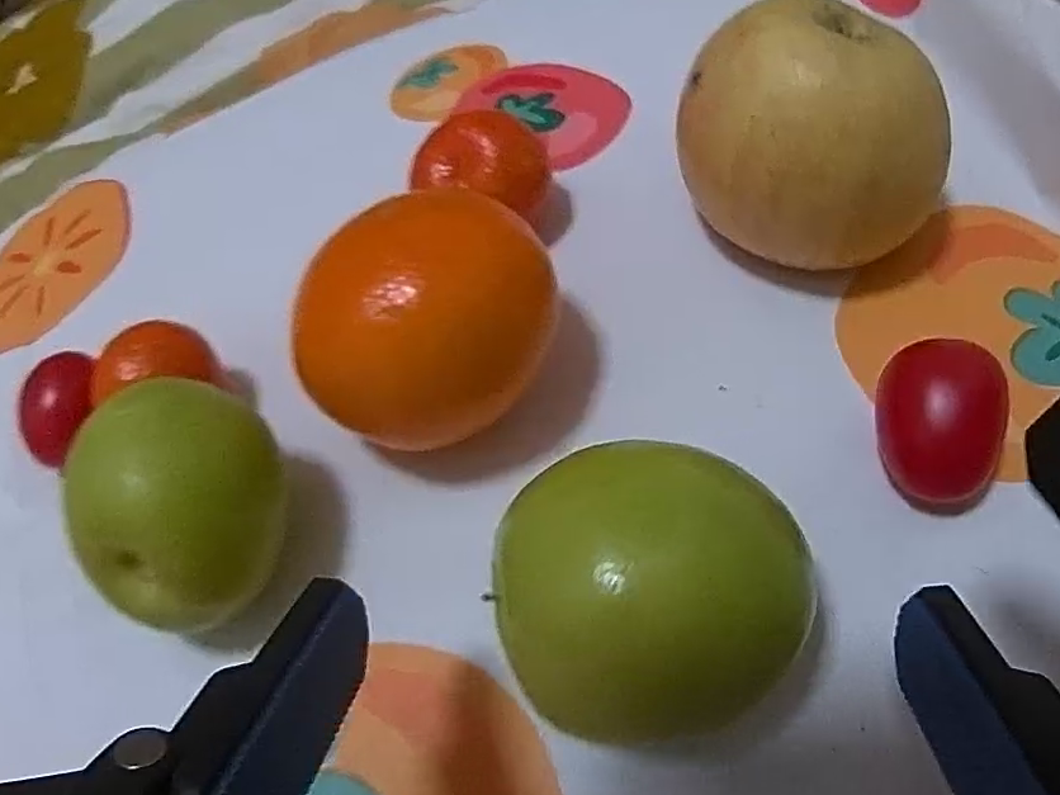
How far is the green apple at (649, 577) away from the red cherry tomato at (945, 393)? Going straight from the green apple at (649, 577) to the red cherry tomato at (945, 393) covers 7.8 centimeters.
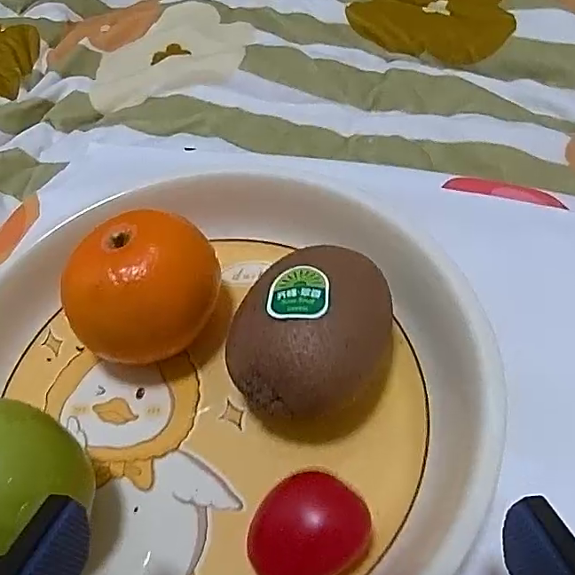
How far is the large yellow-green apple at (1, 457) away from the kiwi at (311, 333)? Going straight from the large yellow-green apple at (1, 457) to the kiwi at (311, 333) covers 9.3 centimeters.
